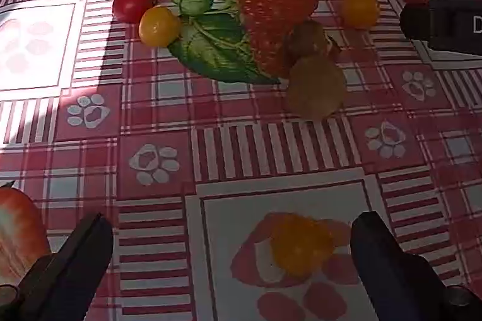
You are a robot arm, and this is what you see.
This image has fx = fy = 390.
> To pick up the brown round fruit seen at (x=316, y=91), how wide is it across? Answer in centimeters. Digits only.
2.3
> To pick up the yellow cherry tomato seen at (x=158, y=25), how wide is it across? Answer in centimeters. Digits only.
1.9
